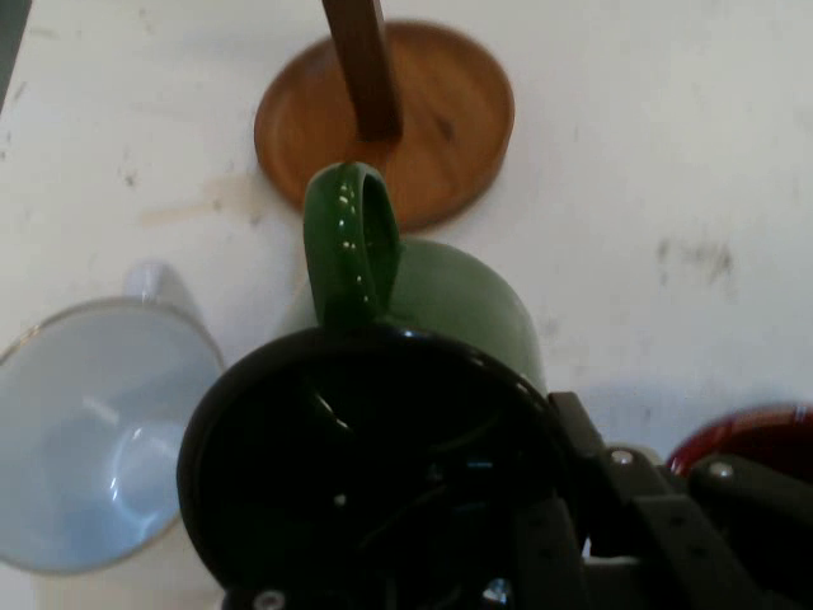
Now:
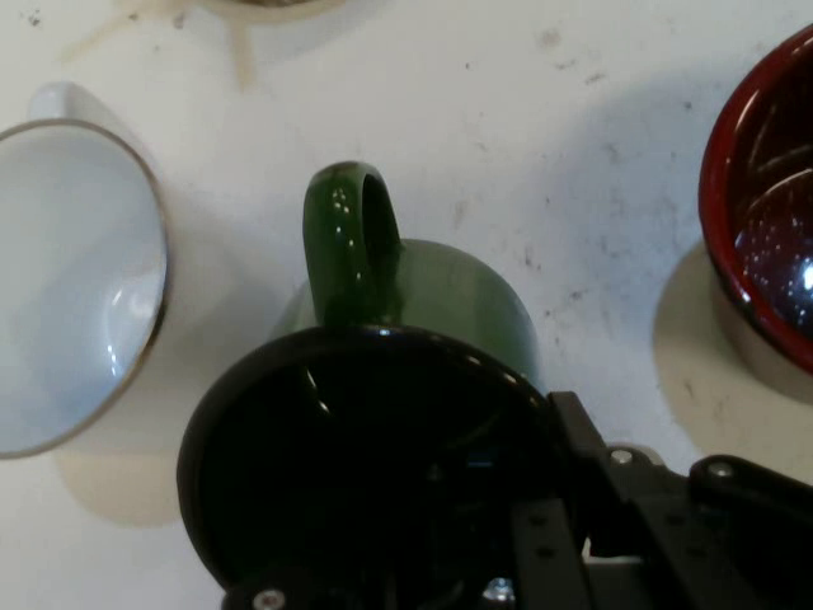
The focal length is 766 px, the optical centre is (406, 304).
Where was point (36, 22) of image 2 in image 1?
[132, 183]
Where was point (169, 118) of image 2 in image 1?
[223, 297]
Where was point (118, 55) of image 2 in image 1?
[195, 232]
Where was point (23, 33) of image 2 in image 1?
[117, 188]
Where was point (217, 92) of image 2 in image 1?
[270, 287]
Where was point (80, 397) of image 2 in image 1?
[80, 520]
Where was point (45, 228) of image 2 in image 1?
[105, 372]
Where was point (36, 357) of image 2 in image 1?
[55, 477]
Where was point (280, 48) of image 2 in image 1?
hidden
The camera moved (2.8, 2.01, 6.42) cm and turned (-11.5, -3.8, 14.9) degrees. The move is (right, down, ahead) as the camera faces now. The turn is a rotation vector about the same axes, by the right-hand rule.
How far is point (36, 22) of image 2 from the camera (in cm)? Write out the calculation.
Match in image 1: (132, 183)
Lens distortion: small
With the camera's turn undone = (132, 183) rotated by (11.5, 3.8, -14.9) degrees = (135, 96)
Parallax in x = 135 - 36 = 99 px
Pixels from centre = 135 - 406 = -271 px
Depth = (focal length · move right - pixels from centre · move ahead) / parallax = (766 · 2.8 - (-271) · 6.42) / 99 = (2144.8 - (-1739.82)) / 99 = 3884.62 / 99 = 39.2 cm
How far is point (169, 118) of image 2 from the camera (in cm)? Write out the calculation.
Match in image 1: (223, 297)
Lens distortion: small
With the camera's turn undone = (223, 297) rotated by (11.5, 3.8, -14.9) degrees = (257, 185)
Parallax in x = 257 - 169 = 88 px
Pixels from centre = 257 - 406 = -149 px
Depth = (focal length · move right - pixels from centre · move ahead) / parallax = (766 · 2.8 - (-149) · 6.42) / 88 = (2144.8 - (-956.58)) / 88 = 3101.38 / 88 = 35.2 cm
